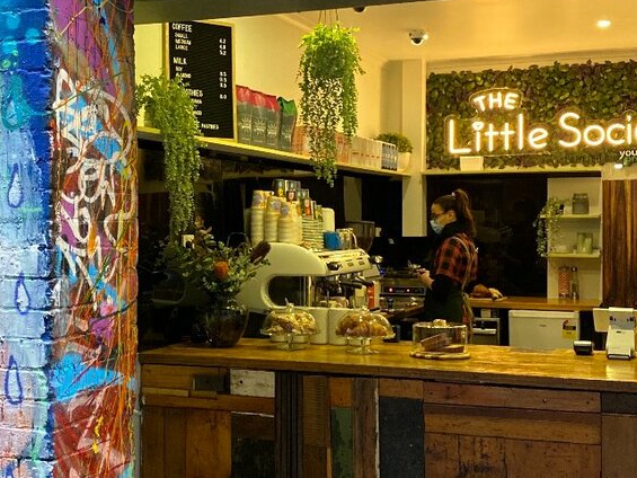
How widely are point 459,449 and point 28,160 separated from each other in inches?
100

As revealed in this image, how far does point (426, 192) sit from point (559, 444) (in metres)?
5.98

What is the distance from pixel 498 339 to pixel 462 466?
4.92 meters

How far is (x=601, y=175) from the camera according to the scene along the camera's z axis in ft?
30.9

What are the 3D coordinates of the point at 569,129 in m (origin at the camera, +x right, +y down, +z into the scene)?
(2.45, -1.07, 9.45)

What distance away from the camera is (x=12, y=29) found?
2.54 meters

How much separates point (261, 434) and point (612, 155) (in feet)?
19.4

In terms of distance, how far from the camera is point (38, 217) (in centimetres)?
251

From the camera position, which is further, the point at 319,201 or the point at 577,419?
the point at 319,201

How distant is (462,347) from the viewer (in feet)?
15.5

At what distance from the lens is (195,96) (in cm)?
548

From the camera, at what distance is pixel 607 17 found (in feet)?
26.1

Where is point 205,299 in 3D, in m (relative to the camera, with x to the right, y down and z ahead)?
(-0.62, 0.33, 5.19)

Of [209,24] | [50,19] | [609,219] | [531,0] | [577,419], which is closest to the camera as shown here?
[50,19]

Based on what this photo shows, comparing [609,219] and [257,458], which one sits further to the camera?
[609,219]

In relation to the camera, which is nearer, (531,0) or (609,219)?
(531,0)

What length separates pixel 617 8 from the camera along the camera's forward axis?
7.65m

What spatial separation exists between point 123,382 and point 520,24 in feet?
20.2

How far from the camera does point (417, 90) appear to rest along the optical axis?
9.76 meters

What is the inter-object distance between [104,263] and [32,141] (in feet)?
1.40

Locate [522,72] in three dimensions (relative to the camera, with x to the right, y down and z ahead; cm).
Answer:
(204, -167, 965)

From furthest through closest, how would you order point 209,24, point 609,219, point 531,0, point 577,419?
point 609,219
point 531,0
point 209,24
point 577,419

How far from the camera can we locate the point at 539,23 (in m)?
8.08
